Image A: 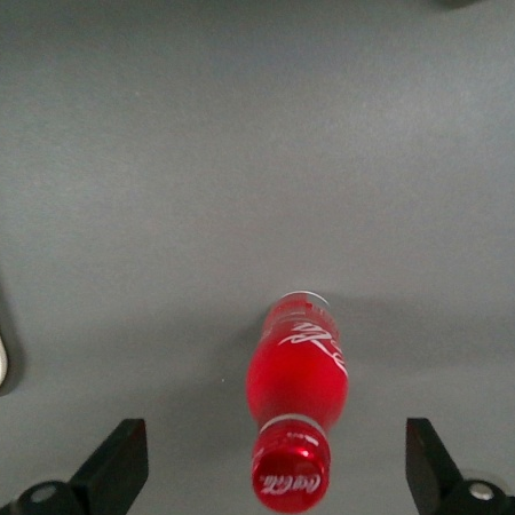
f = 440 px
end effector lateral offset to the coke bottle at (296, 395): Right 0.9 cm.
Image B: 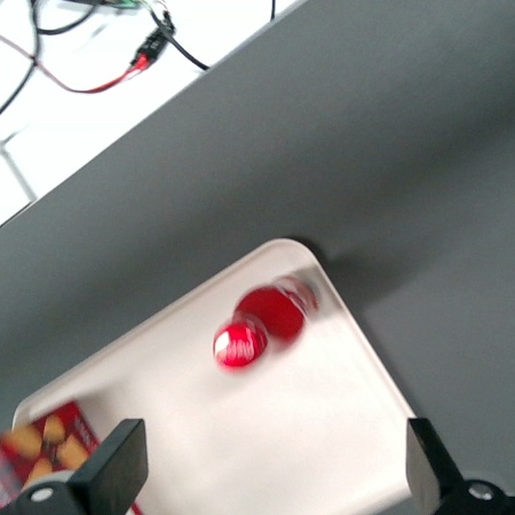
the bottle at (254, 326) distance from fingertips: 13.1 cm.
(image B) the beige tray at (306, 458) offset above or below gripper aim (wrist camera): Down 15.3 cm.
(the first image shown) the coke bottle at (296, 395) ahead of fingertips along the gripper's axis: 3.1 cm.
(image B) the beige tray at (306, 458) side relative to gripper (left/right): Right.
